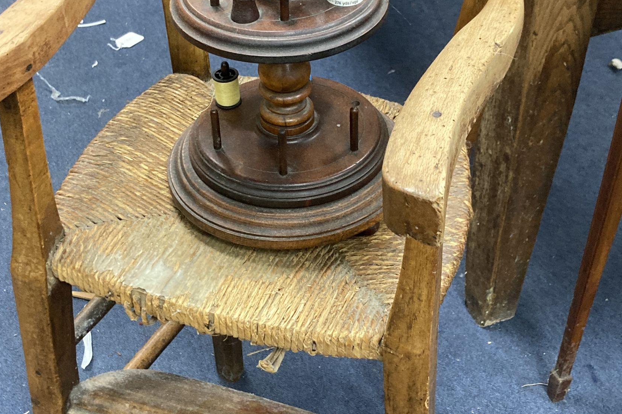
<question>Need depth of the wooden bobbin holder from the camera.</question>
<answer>The depth is 92.4 cm.</answer>
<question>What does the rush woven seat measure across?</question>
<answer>Maybe 25.7 cm.</answer>
